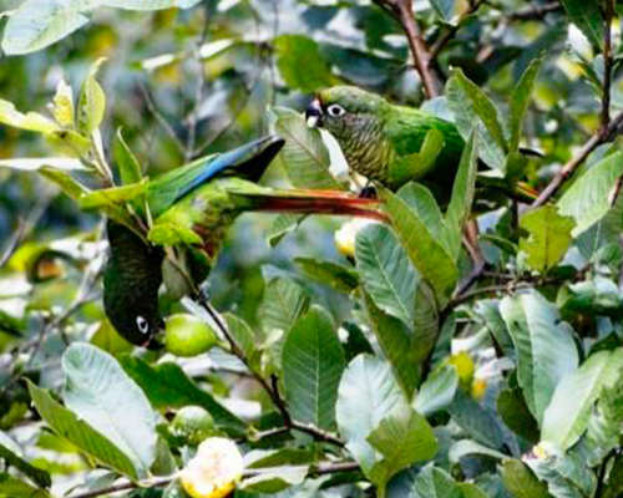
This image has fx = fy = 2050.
Give the 3D distance separating the green leaf at (538, 347) and the thin twig at (266, 384). Say it as you would aloud. -> twenty-one centimetres
Find the depth of the green leaf at (538, 347). Say it as you would aloud. -> one hundred forty centimetres
distance from camera to the thin twig at (266, 384)? Say it as you would aloud. -> one hundred fifty centimetres
Give me the range from the camera to the small green fruit at (188, 335). Say it as you would aloud. -> one hundred fifty-two centimetres
distance from camera to the green parrot at (198, 230)? Say it as you would aloud. -> one hundred seventy-two centimetres
Find out if the surface at (419, 194) is farther than 100 centimetres from the camera -> yes
How far back from the lens is the surface at (563, 126)? Say it as you would aloud. -> two hundred thirteen centimetres
